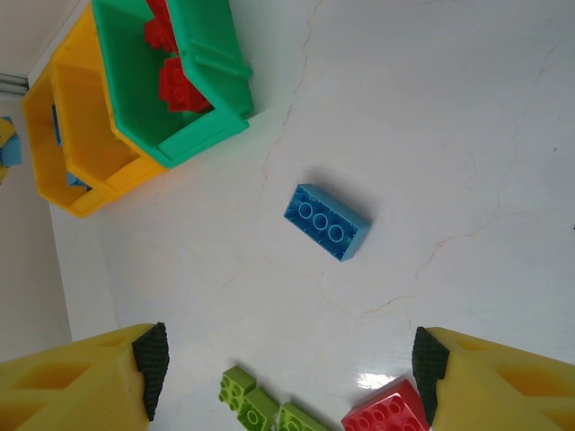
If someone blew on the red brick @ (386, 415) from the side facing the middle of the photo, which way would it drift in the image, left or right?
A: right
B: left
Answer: A
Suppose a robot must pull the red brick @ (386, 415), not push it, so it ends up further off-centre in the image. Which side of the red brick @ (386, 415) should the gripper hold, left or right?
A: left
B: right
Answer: B
